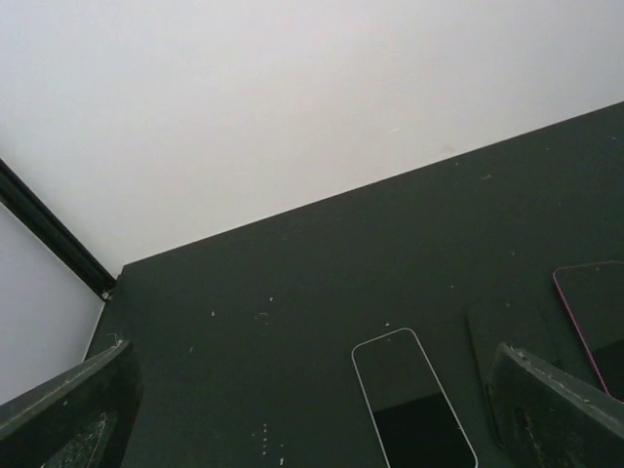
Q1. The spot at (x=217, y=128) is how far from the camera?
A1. 54.5 cm

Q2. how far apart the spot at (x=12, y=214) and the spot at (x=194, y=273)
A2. 27.3 cm

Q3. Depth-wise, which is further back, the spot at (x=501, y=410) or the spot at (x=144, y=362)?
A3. The spot at (x=144, y=362)

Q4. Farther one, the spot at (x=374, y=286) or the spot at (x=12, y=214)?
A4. The spot at (x=12, y=214)

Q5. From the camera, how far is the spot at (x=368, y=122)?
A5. 56.8 cm

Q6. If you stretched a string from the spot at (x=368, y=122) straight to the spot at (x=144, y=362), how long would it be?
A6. 45.5 cm

